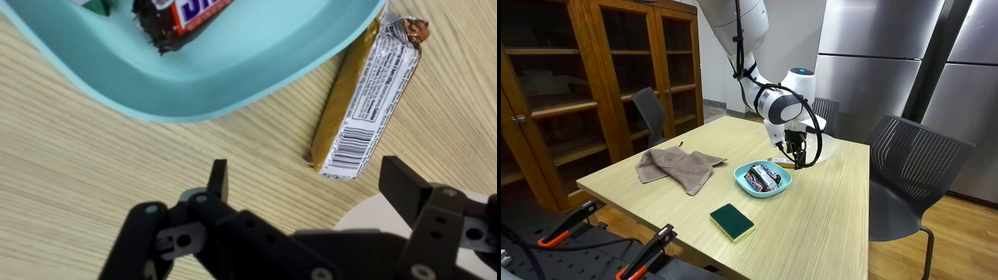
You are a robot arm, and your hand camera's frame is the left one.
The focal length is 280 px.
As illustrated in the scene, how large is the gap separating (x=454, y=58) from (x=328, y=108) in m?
0.109

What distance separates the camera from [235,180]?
219mm

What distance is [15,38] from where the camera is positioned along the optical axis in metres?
0.144

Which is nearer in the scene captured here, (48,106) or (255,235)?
(255,235)

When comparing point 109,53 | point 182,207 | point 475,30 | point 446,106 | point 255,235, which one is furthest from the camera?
point 446,106

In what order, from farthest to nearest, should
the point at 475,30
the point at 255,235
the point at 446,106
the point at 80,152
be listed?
the point at 446,106 > the point at 475,30 > the point at 80,152 > the point at 255,235

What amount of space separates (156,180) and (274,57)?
0.117 m

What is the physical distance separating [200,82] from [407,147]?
0.618 ft

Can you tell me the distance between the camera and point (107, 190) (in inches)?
7.74

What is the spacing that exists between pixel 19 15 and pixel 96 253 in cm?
17.4

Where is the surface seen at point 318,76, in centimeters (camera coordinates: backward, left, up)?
(-19.6, -4.7, 4.1)

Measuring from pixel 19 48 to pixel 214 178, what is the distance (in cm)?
12.3

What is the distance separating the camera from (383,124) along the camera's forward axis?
196 millimetres

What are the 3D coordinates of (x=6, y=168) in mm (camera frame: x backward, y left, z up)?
(-173, 149, -19)

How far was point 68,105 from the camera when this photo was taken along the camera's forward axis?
16.5 cm

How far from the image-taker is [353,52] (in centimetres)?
18.2

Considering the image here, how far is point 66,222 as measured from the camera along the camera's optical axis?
200 millimetres

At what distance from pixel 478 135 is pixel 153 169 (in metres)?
0.289

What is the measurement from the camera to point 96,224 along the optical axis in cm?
20.6

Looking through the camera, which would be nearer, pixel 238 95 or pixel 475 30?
pixel 238 95

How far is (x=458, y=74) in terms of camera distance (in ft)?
0.737

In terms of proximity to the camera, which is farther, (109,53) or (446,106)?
(446,106)

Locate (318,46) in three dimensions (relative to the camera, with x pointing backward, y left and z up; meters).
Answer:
(-0.162, -0.039, 0.052)
